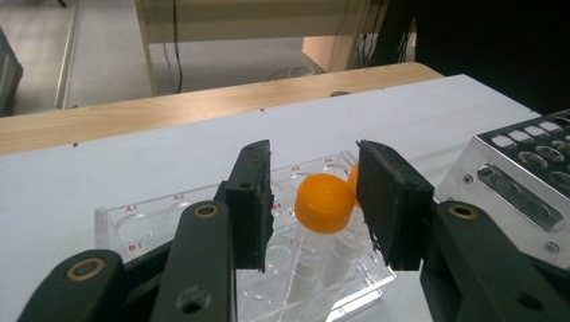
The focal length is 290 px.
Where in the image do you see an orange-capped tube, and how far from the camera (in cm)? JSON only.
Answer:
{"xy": [321, 222], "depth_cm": 10.1}

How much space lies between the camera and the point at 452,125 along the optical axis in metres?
0.383

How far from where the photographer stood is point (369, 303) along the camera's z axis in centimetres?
19.7

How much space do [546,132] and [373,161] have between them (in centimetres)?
25.7

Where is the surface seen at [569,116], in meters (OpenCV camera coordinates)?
(0.274, -0.042, 0.277)

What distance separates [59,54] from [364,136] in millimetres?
2242

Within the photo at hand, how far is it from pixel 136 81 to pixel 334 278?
186.4cm

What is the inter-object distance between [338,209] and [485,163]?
0.632ft

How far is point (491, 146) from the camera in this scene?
226mm

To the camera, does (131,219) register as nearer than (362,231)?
No

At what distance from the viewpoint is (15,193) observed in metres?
0.231

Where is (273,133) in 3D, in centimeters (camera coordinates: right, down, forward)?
(-1.1, -3.0, 32.7)

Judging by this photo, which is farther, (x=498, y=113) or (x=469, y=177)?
(x=498, y=113)

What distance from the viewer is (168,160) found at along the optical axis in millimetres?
278

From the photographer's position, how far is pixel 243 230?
0.256 ft

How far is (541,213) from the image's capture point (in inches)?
8.34

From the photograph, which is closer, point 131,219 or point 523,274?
point 523,274

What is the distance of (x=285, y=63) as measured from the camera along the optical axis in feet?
6.920
